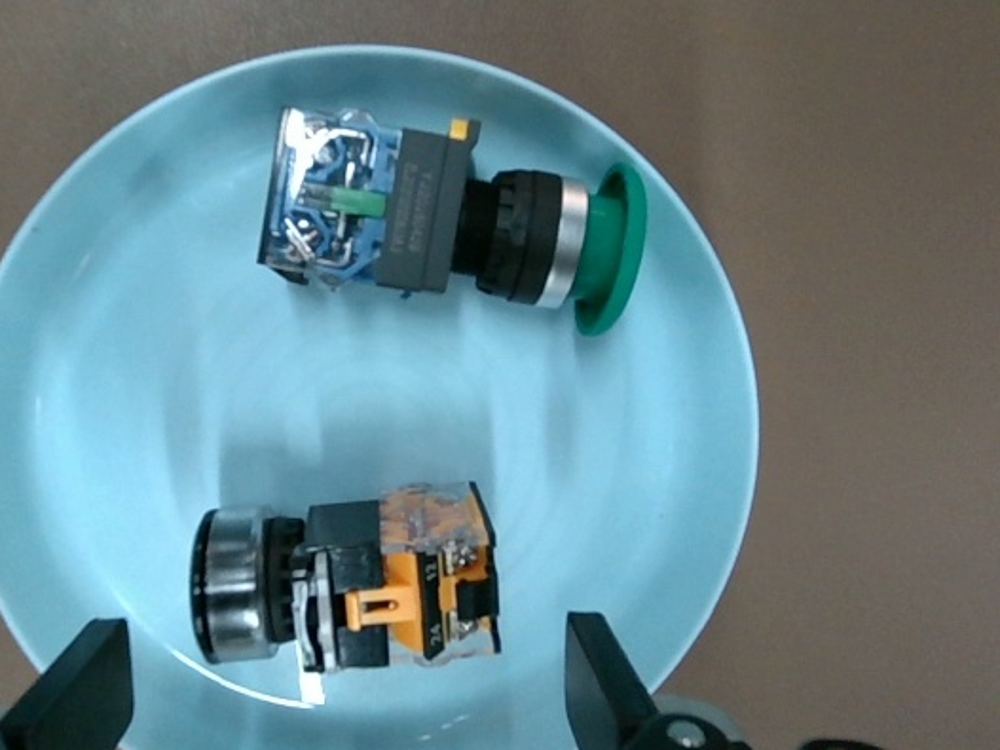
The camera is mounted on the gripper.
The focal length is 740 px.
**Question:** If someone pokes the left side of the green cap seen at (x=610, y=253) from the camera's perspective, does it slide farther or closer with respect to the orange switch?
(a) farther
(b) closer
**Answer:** a

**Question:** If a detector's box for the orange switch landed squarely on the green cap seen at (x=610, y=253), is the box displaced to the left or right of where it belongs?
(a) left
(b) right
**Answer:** b

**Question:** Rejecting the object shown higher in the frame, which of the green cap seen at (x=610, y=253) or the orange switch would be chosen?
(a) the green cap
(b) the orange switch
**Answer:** b

